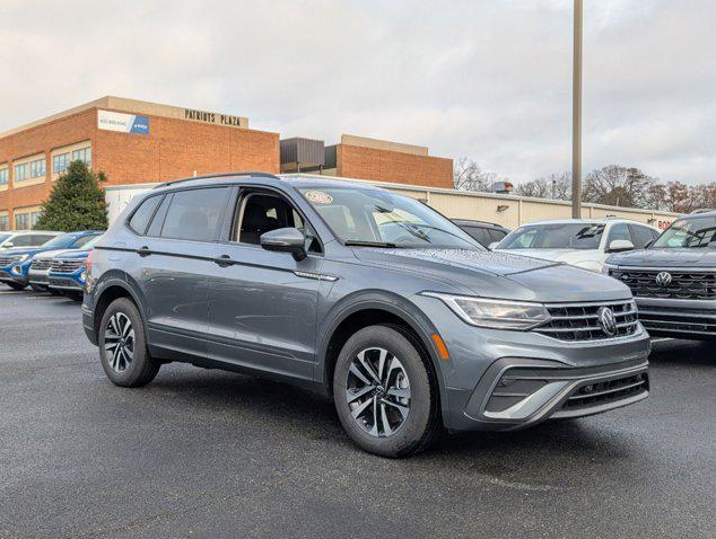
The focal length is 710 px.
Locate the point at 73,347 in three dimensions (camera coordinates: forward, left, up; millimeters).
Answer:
(8745, 3511, -970)

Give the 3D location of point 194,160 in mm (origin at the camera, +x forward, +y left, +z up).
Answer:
(51791, 11949, 7981)

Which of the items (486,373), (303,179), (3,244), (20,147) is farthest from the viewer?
(20,147)

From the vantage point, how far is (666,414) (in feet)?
17.6

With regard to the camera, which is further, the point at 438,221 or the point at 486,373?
the point at 438,221

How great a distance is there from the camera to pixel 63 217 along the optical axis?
38325mm

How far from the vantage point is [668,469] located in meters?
4.10

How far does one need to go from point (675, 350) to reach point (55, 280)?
1213cm

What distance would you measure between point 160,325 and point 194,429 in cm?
124

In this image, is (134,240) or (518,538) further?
(134,240)

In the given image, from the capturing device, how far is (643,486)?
12.6 feet

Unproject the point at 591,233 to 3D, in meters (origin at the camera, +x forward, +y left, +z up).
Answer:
(10.93, -3.61, 0.55)

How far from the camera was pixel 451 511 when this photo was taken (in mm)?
3464

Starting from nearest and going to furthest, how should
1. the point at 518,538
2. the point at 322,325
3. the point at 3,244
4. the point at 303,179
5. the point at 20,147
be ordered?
the point at 518,538
the point at 322,325
the point at 303,179
the point at 3,244
the point at 20,147

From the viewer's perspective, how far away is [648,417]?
526cm

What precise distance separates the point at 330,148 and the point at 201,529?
63315mm

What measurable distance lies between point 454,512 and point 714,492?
1440mm

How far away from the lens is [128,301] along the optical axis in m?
6.35

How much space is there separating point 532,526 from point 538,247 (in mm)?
8101

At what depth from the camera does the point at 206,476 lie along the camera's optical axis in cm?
397

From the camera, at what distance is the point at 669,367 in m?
7.49

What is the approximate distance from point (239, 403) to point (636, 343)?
3085 millimetres

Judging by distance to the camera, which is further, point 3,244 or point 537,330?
point 3,244
